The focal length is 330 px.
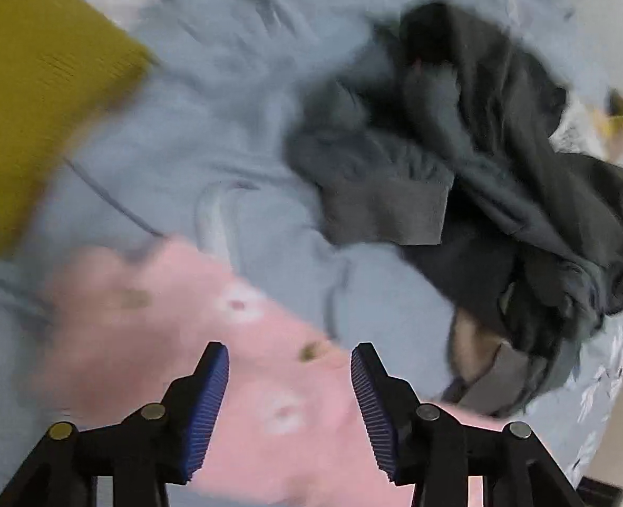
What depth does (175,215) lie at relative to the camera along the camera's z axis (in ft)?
0.71

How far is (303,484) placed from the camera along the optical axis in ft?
0.78

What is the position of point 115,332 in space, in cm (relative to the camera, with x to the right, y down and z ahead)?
(-13.7, 5.6, 19.3)

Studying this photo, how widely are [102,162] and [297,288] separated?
17.8 centimetres

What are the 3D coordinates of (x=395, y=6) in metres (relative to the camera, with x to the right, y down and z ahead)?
(0.102, -0.278, 0.279)

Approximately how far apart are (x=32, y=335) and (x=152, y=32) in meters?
0.27

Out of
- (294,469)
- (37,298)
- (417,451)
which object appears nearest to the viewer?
(417,451)

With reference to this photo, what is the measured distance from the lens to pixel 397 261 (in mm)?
268

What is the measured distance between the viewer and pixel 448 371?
292mm

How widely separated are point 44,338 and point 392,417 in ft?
0.79

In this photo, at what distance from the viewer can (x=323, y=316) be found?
0.824 ft

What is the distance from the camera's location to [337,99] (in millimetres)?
241

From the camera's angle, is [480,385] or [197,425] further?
[480,385]

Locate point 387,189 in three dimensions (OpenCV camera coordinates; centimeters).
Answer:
(5.7, -4.8, 23.3)

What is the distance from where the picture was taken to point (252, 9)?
0.23 m

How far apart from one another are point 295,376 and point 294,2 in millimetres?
336

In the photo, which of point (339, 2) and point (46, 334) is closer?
point (46, 334)

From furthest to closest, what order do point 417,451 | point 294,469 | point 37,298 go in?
point 294,469
point 37,298
point 417,451

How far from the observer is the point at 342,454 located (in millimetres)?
252

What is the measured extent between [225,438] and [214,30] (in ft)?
1.12

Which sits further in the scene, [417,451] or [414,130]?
[414,130]

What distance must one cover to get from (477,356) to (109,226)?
1.134 ft

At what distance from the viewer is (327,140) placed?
0.24m
